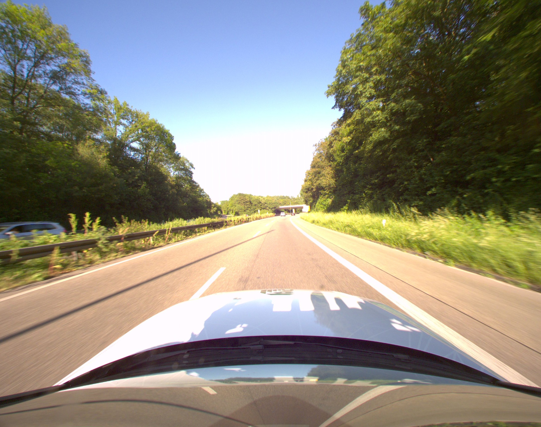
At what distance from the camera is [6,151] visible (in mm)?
16623

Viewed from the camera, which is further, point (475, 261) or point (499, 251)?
point (475, 261)

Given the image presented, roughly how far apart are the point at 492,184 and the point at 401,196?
773cm

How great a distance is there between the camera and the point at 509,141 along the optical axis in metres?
8.49

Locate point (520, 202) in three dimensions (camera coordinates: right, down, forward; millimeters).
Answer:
(9104, -353, 7501)

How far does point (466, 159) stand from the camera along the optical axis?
9.50m

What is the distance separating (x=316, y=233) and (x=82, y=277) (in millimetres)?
12607

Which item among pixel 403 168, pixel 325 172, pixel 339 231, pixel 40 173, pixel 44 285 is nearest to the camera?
pixel 44 285

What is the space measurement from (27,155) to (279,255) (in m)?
27.0

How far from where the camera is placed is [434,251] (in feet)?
21.6

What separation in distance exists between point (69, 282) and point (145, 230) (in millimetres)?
7503

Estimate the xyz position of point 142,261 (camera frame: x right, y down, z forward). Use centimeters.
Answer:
(-438, 161, 675)

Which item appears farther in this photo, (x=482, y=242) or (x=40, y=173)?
(x=40, y=173)

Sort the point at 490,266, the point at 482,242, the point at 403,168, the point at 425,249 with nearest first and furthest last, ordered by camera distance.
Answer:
the point at 490,266, the point at 482,242, the point at 425,249, the point at 403,168

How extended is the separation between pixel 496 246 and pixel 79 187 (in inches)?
1378

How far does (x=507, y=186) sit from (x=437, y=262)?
527 centimetres

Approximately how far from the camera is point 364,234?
11679mm

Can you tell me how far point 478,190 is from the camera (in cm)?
966

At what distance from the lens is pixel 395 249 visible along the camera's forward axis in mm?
8169

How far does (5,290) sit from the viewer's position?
4175 mm

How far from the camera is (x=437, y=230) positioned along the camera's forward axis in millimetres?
6950

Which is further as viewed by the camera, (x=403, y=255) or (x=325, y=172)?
(x=325, y=172)

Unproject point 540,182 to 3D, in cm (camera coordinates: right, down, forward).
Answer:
(1092, -119, 831)
